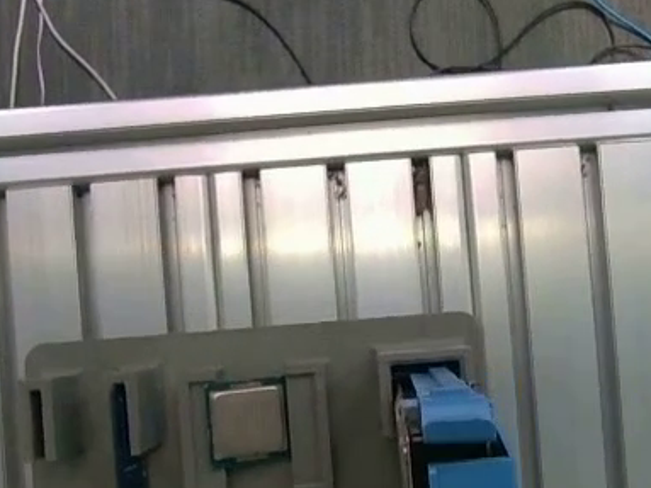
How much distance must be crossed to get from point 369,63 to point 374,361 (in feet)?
3.220

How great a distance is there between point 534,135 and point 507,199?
0.107ft

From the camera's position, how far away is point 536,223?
31.2 cm

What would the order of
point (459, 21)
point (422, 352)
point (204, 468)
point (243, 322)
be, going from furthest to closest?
1. point (459, 21)
2. point (243, 322)
3. point (204, 468)
4. point (422, 352)

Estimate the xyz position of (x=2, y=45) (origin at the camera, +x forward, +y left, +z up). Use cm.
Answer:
(127.5, 56.2, 34.6)

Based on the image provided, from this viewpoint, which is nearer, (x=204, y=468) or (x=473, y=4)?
(x=204, y=468)

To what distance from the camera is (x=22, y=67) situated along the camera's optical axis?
126.7 centimetres

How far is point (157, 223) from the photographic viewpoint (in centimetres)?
32.7

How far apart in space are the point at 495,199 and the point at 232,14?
1.029 metres

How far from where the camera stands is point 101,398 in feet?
1.018

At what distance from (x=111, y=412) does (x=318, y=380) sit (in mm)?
87

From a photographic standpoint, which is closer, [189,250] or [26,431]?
[26,431]

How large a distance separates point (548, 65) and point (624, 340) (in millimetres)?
982

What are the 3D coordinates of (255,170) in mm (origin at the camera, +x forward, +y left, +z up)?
(329, 32, 34)

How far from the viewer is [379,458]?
0.296 meters

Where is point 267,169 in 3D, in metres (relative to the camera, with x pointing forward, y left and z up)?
(0.326, 0.026, 0.035)

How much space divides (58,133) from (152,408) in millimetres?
137

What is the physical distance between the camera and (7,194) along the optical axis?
0.335 metres

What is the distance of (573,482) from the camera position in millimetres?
297

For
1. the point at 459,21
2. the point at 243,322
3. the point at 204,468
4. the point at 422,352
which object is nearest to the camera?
the point at 422,352

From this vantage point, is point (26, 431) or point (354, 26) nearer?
point (26, 431)

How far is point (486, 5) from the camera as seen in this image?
3.932ft

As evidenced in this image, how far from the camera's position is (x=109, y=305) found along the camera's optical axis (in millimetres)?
326
